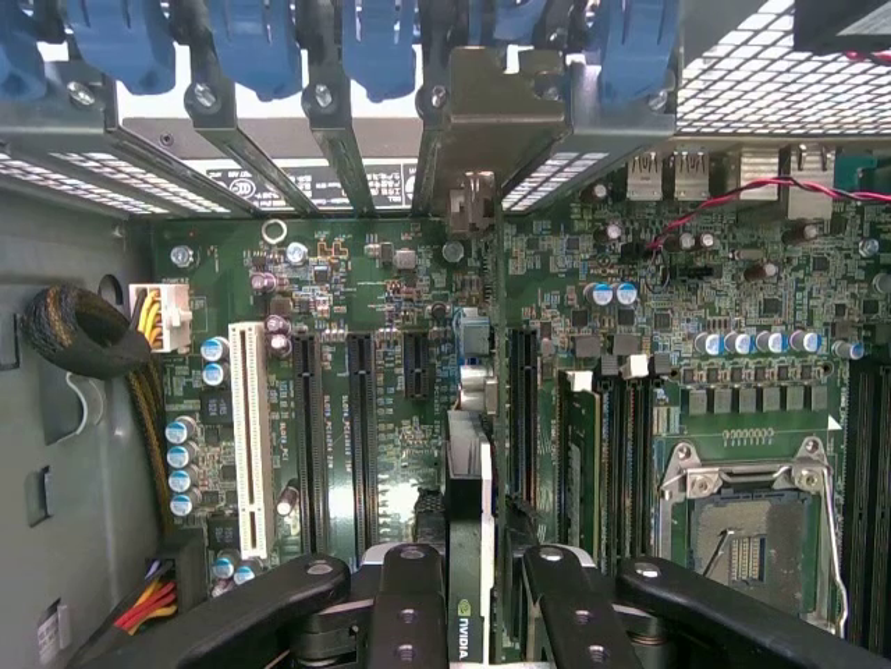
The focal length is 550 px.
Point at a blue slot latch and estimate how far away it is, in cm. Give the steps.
Location: (377, 42)
Edges: (343, 51), (414, 51)
Size in the image = 414 - 343 = 71 px
Actual size ≈ 1.1 cm
Distance = focal length × actual size / size in the image = 550 × 1.1 / 71 = 8.5 cm
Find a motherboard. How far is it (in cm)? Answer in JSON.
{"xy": [668, 279], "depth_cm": 21.5}
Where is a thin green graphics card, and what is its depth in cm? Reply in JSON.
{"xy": [472, 517], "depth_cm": 12.6}
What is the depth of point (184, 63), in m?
0.092
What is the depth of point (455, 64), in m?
0.091
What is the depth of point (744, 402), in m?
0.220
